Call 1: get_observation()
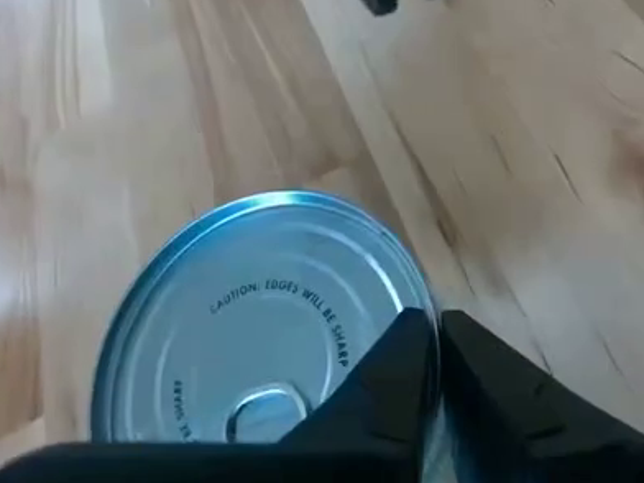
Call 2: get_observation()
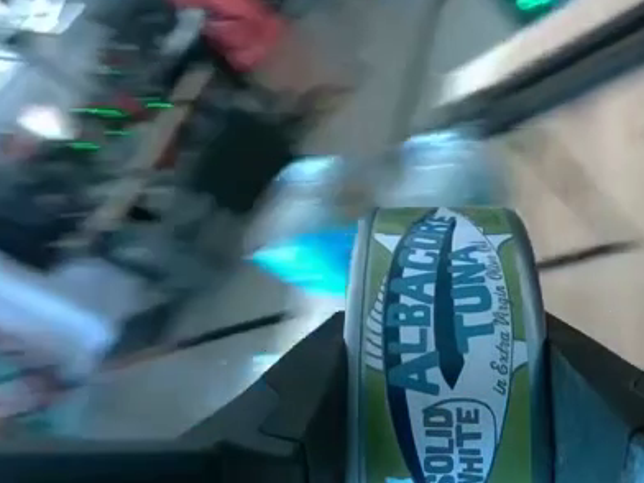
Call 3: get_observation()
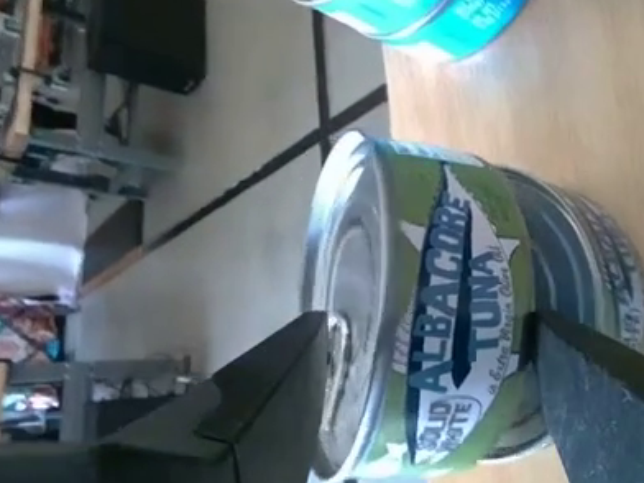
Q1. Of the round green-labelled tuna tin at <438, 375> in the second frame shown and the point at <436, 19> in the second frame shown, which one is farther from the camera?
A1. Depth comparison of the point at <436, 19> in the second frame shown and the round green-labelled tuna tin at <438, 375> in the second frame shown: the farther is the point at <436, 19> in the second frame shown.

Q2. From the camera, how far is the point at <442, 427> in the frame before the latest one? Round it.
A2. The estimated depth of the point at <442, 427> in the frame before the latest one from the camera is 8 centimetres.

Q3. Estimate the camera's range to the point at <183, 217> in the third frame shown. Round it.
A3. The point at <183, 217> in the third frame shown lies at roughly 311 centimetres from the camera.

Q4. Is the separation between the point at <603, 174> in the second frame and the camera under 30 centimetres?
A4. No

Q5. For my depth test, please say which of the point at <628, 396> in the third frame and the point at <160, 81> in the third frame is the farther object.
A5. Between the point at <628, 396> in the third frame and the point at <160, 81> in the third frame, the more distant from the lens is the point at <160, 81> in the third frame.

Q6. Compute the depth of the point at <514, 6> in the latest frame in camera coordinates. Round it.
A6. Seen from the camera, the point at <514, 6> in the latest frame lies at a depth of 18 centimetres.

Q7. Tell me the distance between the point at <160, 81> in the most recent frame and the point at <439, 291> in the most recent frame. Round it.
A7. The actual distance between the point at <160, 81> in the most recent frame and the point at <439, 291> in the most recent frame is close to 329 centimetres.

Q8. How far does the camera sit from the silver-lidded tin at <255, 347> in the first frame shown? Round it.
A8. The depth at the silver-lidded tin at <255, 347> in the first frame shown is 12 centimetres.

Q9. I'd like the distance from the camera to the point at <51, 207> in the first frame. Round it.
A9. The point at <51, 207> in the first frame appears at a camera distance of 18 centimetres.

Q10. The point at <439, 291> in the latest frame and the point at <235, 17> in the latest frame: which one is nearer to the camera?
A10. Comparing the point at <439, 291> in the latest frame and the point at <235, 17> in the latest frame, the smaller distance from the camera belongs to the point at <439, 291> in the latest frame.

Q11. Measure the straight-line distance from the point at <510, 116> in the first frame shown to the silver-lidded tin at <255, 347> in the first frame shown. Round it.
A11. As the crow flies, the point at <510, 116> in the first frame shown to the silver-lidded tin at <255, 347> in the first frame shown is 8 centimetres.

